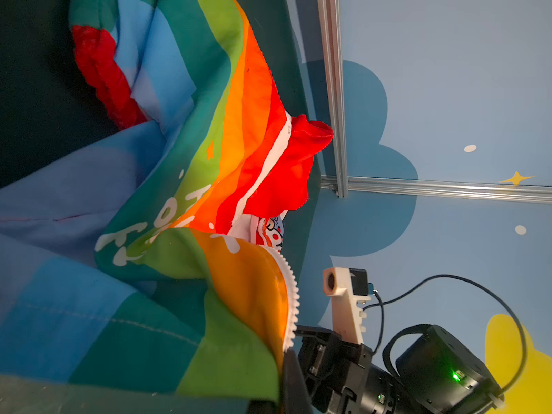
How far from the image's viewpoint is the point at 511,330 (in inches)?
20.75

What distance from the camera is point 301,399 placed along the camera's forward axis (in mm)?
66

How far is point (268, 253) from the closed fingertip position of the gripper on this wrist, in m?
0.042

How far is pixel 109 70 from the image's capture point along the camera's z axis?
0.494ft

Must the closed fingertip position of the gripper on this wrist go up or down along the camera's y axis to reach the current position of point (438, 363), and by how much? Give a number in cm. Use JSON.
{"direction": "down", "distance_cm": 8.0}

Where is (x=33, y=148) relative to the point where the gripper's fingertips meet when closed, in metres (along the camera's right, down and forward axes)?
(-0.138, -0.089, 0.046)

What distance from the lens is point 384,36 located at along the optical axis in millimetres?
439

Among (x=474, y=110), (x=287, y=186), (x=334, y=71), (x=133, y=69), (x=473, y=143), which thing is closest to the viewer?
(x=133, y=69)

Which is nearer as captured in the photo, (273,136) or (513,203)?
(273,136)

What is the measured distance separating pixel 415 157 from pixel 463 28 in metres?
0.297

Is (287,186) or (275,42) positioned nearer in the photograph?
(287,186)

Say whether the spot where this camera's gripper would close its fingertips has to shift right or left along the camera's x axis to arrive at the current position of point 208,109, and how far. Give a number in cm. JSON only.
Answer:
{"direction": "left", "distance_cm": 4.8}

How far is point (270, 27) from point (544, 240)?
2.589 feet

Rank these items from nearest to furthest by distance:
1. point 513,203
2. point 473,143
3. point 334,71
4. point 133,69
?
1. point 133,69
2. point 334,71
3. point 473,143
4. point 513,203

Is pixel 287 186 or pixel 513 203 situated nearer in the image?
pixel 287 186

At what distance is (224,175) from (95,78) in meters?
0.102

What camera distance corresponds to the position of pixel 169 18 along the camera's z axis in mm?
173

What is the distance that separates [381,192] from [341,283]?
0.572 m

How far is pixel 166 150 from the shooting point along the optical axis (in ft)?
0.537

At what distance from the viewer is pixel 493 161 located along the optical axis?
582 mm

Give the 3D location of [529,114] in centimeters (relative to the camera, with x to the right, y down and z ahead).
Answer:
(50.1, -17.1, 47.1)

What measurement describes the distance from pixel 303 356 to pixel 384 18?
0.505 metres

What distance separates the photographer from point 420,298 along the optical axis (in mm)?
607

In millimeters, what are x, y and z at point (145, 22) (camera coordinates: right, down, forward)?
(-90, -118, 169)

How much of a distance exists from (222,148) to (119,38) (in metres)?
0.087

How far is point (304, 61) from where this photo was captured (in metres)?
0.503

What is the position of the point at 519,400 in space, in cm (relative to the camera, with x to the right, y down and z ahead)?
(53.6, 39.5, 47.6)
